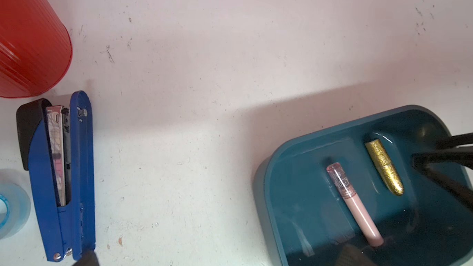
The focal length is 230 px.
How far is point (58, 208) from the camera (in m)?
0.215
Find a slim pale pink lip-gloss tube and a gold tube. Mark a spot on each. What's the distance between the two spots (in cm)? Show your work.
Slim pale pink lip-gloss tube: pixel (351, 197), depth ≈ 28.5 cm
Gold tube: pixel (378, 154), depth ≈ 29.8 cm
Difference across the image ≈ 6.5 cm
Depth difference = 29.8 − 28.5 = 1.3 cm
Total distance = √(difference across the image² + depth difference²) = √(6.5² + 1.3²) = 6.6 cm
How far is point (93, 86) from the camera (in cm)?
26.7
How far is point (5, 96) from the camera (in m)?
0.243
